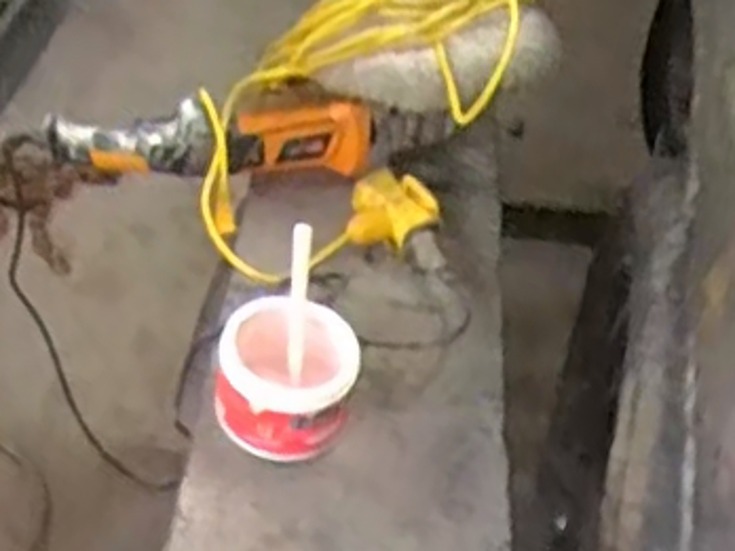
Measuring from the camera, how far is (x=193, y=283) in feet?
6.496

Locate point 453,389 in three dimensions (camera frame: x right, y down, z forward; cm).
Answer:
(7.2, 9.6, 102.5)

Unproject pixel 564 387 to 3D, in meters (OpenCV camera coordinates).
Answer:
(0.259, 0.148, 1.616)

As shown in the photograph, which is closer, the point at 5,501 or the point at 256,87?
the point at 256,87

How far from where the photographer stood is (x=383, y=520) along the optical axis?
90.0 centimetres

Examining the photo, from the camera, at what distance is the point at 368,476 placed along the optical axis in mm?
935

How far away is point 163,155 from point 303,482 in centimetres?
39.4

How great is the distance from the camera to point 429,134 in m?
1.198

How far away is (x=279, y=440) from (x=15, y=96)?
1722mm

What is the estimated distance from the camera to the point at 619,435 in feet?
3.349

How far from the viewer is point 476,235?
118.7cm

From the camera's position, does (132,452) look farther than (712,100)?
Yes

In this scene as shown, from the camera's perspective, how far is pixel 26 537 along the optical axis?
156.7 cm

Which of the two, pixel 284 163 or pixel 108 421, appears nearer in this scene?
pixel 284 163

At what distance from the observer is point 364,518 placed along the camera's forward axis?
0.901 metres

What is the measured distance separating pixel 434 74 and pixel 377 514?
417mm

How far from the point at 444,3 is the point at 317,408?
1.411 ft

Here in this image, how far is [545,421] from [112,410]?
2.024ft

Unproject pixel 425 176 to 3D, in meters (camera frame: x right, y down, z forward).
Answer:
(0.056, -0.097, 1.191)

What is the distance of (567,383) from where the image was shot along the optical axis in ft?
5.260

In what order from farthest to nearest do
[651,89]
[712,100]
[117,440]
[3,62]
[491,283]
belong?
[3,62] > [117,440] > [651,89] > [491,283] > [712,100]

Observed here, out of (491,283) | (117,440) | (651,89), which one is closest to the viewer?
(491,283)

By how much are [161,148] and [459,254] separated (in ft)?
0.994
